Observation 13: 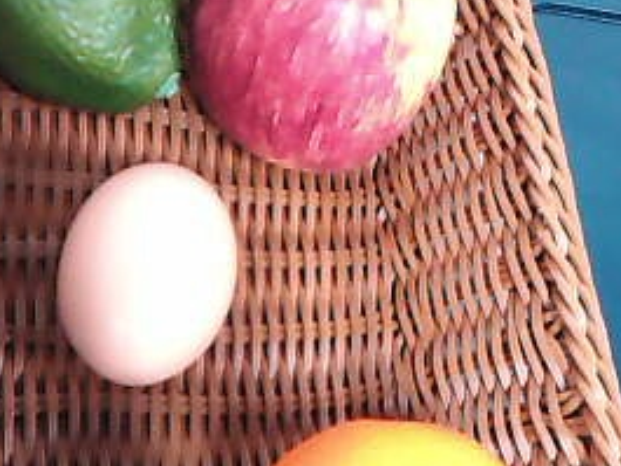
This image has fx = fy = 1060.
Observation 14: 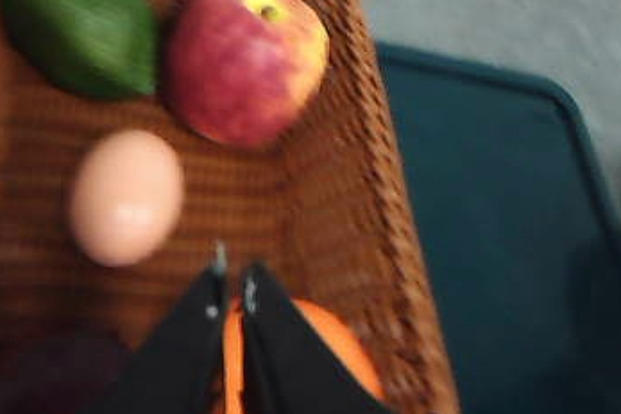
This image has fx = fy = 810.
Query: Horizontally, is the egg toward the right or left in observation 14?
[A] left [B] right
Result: A
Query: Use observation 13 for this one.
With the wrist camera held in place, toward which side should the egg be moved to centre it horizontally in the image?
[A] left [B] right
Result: B
